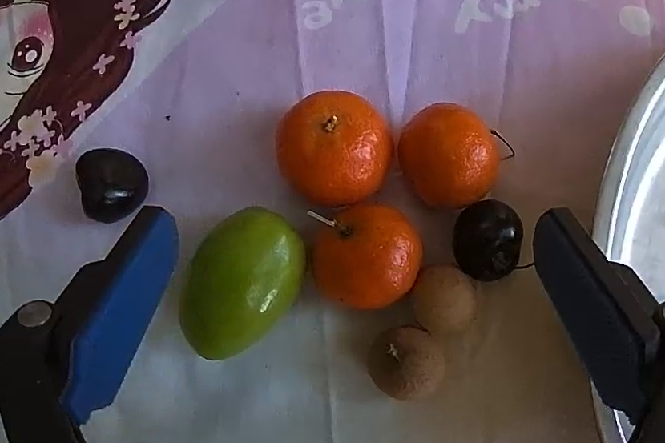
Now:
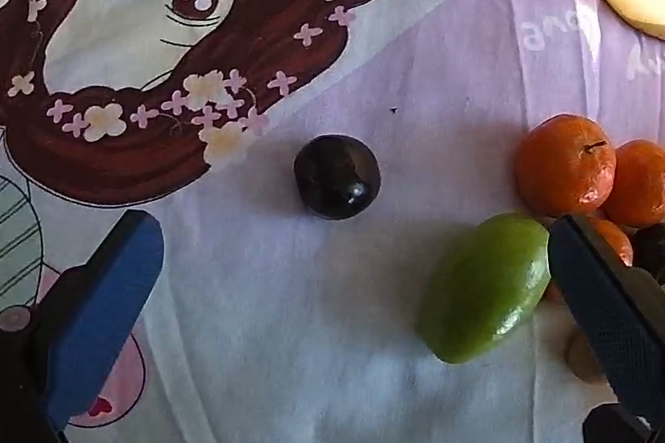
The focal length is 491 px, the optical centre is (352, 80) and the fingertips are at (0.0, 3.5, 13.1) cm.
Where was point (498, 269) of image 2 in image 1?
[232, 265]
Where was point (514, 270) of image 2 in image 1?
[249, 266]
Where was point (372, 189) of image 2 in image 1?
[139, 193]
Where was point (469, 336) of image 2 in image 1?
[217, 333]
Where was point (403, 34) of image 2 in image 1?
[181, 44]
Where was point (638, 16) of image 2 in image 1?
out of view
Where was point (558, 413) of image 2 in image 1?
[364, 426]
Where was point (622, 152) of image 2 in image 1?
[418, 121]
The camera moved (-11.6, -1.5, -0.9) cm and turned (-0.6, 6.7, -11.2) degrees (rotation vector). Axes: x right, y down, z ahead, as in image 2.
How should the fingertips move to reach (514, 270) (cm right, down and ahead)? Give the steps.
Same point in image 1: (249, 266)
Lens distortion: too large to triangulate
Depth by eye: about 14.4 cm
Right of the camera: about 5.2 cm
Down from the camera: about 6.1 cm
Offset = (right, down, depth) - fingertips = (5.2, 6.1, 14.4) - (0.0, 3.5, 13.1) = (5.2, 2.6, 1.3) cm
Is that point where the fingertips would close? no
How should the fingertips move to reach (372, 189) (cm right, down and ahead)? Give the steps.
Same point in image 1: (139, 193)
Lens distortion: too large to triangulate
Depth by eye: about 16.5 cm
Right of the camera = (x - centre x) * depth / focal length = (372 - 352) * 16.5 / 491 = 0.7 cm
Down from the camera = (y - centre y) * depth / focal length = (189 - 80) * 16.5 / 491 = 3.7 cm
Offset = (right, down, depth) - fingertips = (0.7, 3.7, 16.5) - (0.0, 3.5, 13.1) = (0.7, 0.2, 3.4) cm
Is that point where the fingertips would close? no
